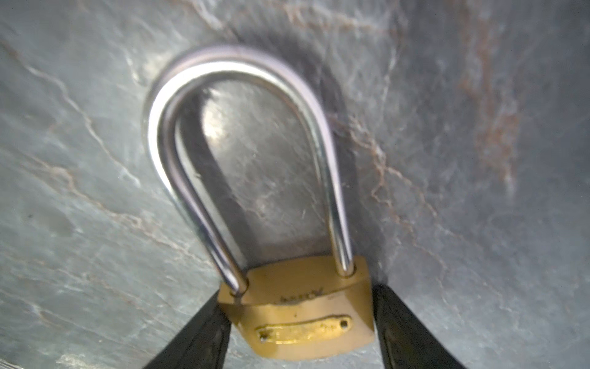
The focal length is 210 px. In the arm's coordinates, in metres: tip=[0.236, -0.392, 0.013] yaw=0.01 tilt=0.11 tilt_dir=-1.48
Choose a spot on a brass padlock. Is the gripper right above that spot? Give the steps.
Brass padlock: at (303, 313)
Where the gripper would land: (296, 301)
Error right in the picture ≈ 0.003 m
Error up in the picture ≈ 0.018 m, after correcting for the viewing angle (in raw pixels, the point is below the landing spot)
Picture right, in the arm's axes = (cos(yaw), sin(yaw)) = (cos(0.01), sin(0.01)) = (1.000, 0.010)
Picture up, in the arm's axes = (-sin(yaw), cos(yaw)) = (-0.010, 1.000)
Move = error right × picture right + error up × picture up = 0.003 × (1.000, 0.010) + 0.018 × (-0.010, 1.000) = (0.003, 0.018) m
New position = tip + move = (0.236, -0.392) + (0.003, 0.018) = (0.239, -0.374) m
Distance to move = √(0.003² + 0.018²) = 0.018 m
Lined up (within 0.02 m)? 0.018 < 0.02, so yes
